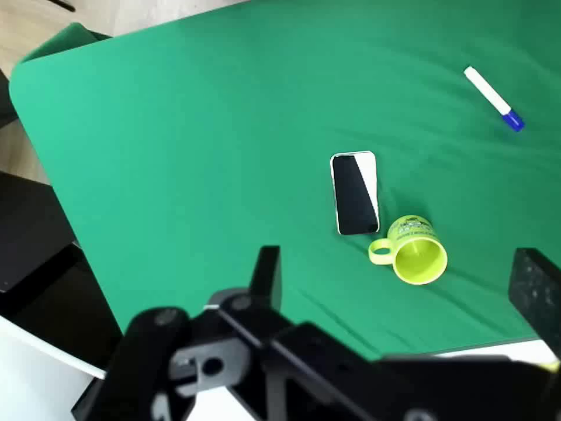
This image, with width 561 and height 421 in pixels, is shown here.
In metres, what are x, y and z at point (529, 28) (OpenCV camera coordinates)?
(0.370, -0.271, 0.610)

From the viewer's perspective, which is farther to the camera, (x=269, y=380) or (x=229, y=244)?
(x=229, y=244)

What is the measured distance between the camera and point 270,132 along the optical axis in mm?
717

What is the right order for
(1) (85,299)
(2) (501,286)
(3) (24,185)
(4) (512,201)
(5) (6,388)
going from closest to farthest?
(4) (512,201), (2) (501,286), (5) (6,388), (1) (85,299), (3) (24,185)

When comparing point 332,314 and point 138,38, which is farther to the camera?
point 332,314

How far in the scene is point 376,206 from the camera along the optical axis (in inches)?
29.08

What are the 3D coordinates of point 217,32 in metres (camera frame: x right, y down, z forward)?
(-0.096, -0.273, 0.670)

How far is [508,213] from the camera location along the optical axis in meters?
0.72

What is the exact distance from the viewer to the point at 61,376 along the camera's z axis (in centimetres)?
144.3

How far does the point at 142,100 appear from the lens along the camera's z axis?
72.6 cm

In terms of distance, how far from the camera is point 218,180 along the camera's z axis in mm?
762

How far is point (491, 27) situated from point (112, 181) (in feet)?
2.21

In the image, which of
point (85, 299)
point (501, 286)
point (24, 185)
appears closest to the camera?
point (501, 286)

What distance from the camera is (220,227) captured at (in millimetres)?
794

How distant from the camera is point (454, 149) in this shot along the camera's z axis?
0.69 m

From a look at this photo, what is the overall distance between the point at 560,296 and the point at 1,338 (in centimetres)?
151.0

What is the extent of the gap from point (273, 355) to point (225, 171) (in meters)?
0.67

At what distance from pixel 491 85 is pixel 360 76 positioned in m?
0.20

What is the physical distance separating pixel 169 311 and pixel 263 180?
2.112ft

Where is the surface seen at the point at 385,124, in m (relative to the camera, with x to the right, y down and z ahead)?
(0.172, -0.141, 0.688)

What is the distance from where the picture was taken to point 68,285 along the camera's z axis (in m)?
1.68

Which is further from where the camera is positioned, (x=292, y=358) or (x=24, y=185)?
(x=24, y=185)

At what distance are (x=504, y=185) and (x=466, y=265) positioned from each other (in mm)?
161
